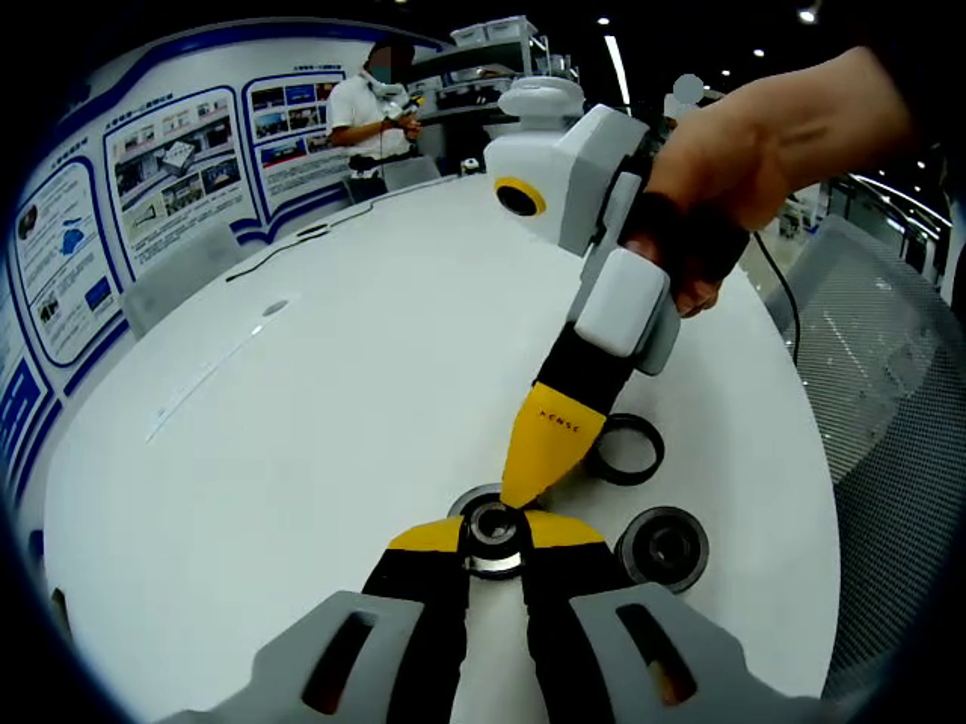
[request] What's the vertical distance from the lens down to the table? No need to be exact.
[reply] 0.15 m.
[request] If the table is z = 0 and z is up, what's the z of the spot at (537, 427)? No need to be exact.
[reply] 0.06 m.
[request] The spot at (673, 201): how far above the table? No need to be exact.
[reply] 0.13 m.
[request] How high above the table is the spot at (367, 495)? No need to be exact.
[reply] 0.00 m.
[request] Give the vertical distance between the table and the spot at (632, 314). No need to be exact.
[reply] 0.09 m.
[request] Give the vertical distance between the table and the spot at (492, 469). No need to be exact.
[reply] 0.00 m.
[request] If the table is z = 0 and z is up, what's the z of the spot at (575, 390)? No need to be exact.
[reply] 0.07 m.
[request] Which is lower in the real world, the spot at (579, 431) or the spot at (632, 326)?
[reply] The spot at (579, 431).
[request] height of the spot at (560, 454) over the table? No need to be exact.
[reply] 0.05 m.
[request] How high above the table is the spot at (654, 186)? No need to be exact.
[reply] 0.13 m.
